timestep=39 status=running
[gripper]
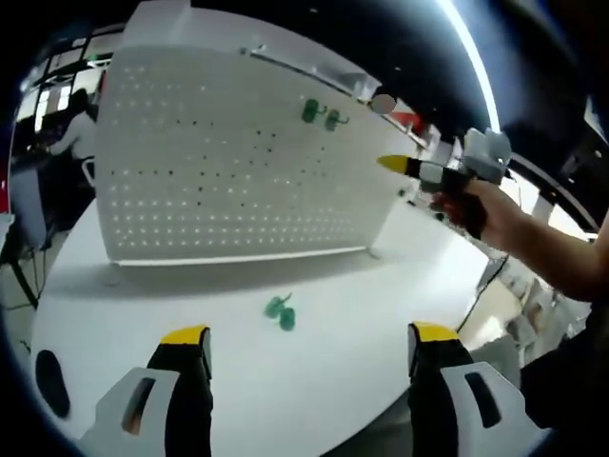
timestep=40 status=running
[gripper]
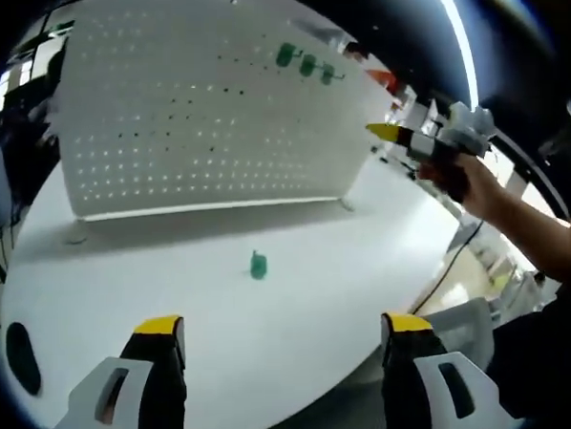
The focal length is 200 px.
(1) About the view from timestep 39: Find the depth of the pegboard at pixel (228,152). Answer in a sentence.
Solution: It's 11.0 inches away.
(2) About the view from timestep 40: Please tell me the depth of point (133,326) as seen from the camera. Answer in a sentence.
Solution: Point (133,326) sits about 6.5 inches away.
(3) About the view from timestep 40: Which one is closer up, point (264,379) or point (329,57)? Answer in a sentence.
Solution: It's point (264,379).
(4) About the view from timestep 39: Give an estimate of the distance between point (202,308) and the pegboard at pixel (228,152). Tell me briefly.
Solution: Just about 9.9 inches.
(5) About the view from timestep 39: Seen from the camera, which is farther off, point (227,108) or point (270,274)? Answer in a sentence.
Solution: Point (270,274), it's more distant.
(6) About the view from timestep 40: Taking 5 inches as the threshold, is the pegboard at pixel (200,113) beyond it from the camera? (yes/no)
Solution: yes
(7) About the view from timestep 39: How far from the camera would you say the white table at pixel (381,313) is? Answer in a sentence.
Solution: The white table at pixel (381,313) sits about 15.4 inches away.
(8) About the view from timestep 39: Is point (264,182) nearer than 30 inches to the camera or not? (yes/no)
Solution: yes
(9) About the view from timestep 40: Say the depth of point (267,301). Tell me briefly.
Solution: Roughly 10.8 inches from the viewpoint.
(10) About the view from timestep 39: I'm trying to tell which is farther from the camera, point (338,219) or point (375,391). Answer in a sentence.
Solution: That would be point (338,219).
